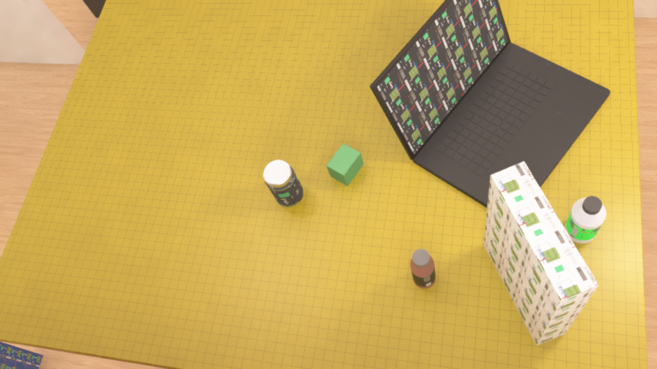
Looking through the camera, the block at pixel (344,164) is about 4 ft away.
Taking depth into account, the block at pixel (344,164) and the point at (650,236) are 4 ft apart.
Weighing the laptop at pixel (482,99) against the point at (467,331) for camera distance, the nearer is the point at (467,331).
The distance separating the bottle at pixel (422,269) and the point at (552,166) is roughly 1 ft.
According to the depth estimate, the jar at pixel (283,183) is 4 ft from the camera.
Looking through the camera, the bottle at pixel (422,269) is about 4 ft away.
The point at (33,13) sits 8 ft from the camera.
